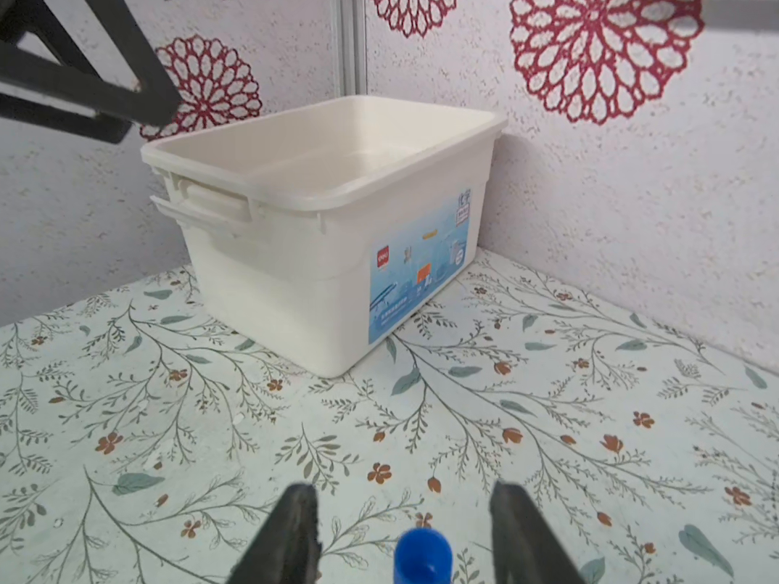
To aim the TCP right at the blue cap seen at (421, 571), is that up or down in the image? Answer: down
Depth to the blue cap seen at (421, 571), please. (in m) Leave out the unit. Answer: 0.122
From the jaws, how far left or right is the blue cap seen at (421, 571)? (in m) Answer: right: 0.005
